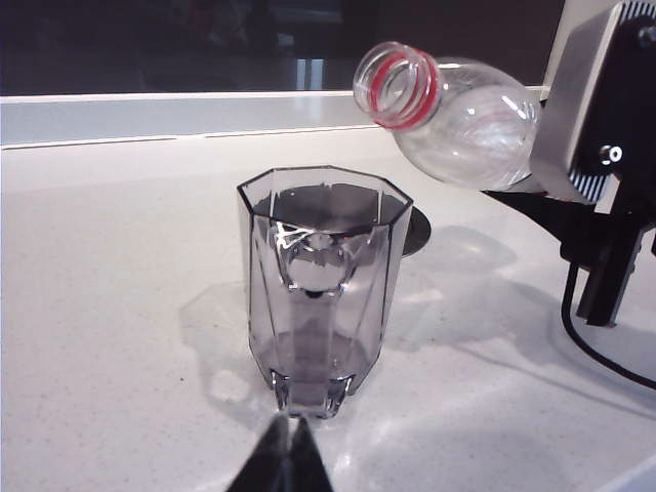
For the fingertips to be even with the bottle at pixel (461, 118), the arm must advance 6.0 in.
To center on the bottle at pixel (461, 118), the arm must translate right.
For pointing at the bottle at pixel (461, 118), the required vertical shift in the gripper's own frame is up.
